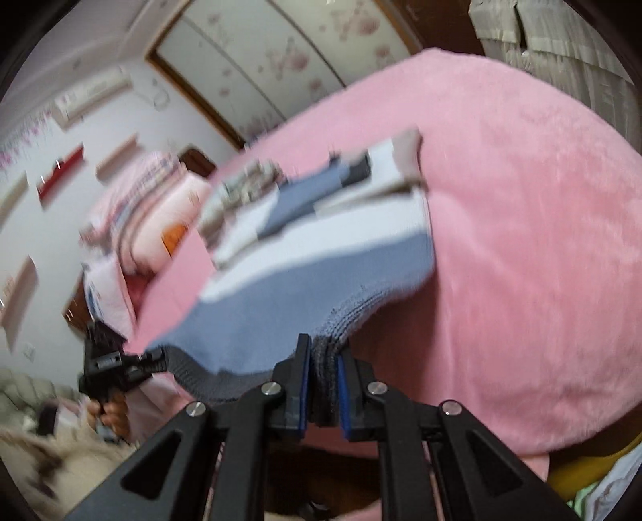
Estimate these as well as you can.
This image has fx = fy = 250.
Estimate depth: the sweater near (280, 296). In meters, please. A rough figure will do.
0.31
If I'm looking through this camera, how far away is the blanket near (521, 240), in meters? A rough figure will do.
0.16
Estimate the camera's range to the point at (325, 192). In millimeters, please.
382
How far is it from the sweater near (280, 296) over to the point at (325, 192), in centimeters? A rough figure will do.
19
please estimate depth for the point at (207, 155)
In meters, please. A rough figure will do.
2.06
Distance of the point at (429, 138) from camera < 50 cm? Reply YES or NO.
YES
